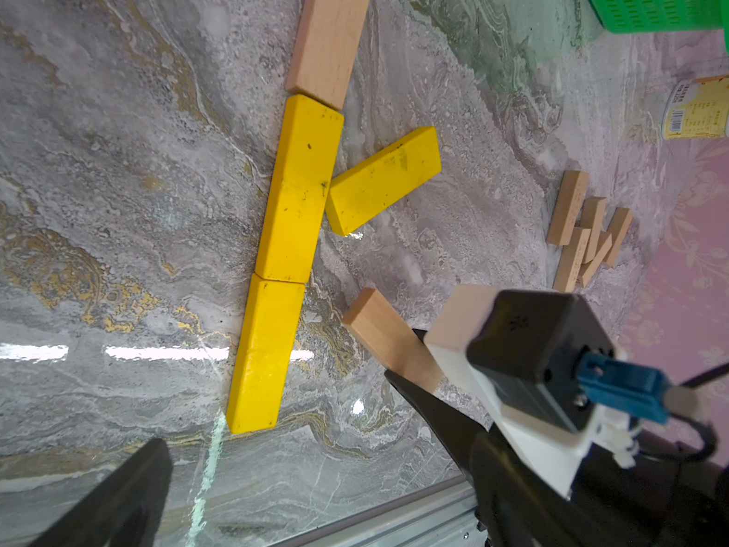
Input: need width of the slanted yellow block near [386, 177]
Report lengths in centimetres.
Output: 3.3 centimetres
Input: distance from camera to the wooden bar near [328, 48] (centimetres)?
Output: 15.6 centimetres
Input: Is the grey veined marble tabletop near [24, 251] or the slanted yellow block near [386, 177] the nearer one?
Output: The grey veined marble tabletop
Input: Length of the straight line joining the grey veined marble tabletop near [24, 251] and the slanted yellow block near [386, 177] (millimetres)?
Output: 184 millimetres
